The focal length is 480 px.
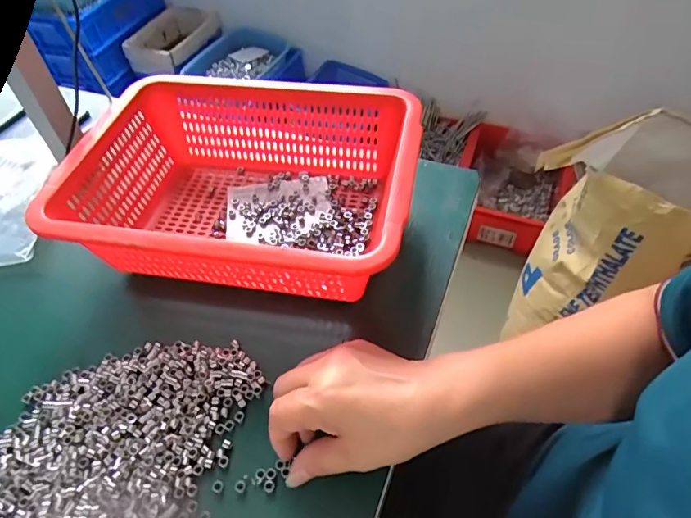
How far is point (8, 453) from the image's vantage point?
0.357 meters

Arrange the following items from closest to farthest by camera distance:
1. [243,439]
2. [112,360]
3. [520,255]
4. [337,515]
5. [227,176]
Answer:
[337,515], [243,439], [112,360], [227,176], [520,255]

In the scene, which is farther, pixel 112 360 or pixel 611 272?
pixel 611 272

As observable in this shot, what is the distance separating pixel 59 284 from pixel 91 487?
0.213 meters

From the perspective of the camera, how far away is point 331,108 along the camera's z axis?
49.1cm

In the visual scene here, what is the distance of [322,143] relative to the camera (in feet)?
1.704

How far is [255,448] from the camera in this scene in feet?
1.163

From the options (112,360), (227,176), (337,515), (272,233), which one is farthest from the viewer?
(227,176)

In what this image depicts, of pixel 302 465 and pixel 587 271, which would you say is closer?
pixel 302 465

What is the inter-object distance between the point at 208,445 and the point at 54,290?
0.236 metres

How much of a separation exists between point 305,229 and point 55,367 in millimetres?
252

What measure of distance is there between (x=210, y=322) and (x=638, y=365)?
336 millimetres

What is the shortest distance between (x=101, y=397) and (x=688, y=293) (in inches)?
16.84

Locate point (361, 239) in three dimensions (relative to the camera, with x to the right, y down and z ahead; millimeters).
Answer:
(16, -19, 466)

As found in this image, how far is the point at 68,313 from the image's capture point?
447 millimetres

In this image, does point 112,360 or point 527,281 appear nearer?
point 112,360

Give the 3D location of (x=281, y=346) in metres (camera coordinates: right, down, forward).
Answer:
(-0.055, 0.074, 0.407)

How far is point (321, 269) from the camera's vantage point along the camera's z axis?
0.336 m

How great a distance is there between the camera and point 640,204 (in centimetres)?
77.8

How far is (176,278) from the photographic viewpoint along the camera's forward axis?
0.448m

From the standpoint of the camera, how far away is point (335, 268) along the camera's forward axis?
33.5 centimetres

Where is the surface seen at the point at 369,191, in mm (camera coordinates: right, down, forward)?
(26, -73, 517)

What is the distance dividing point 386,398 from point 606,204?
68.9 centimetres
